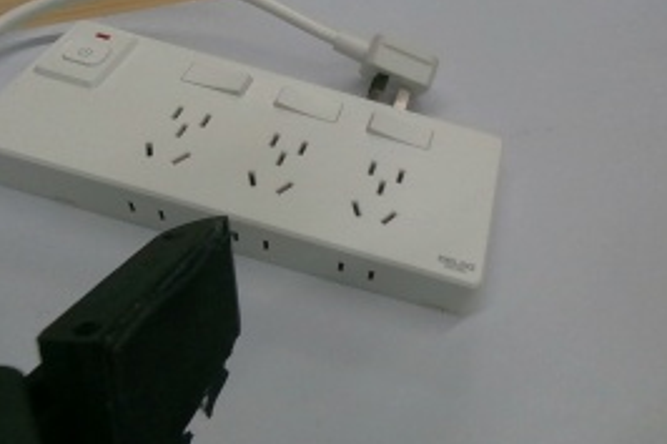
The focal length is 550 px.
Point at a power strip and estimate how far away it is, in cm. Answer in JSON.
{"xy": [239, 176], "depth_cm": 22.1}
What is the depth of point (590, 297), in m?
0.24
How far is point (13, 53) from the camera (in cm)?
27.3
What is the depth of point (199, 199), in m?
0.21
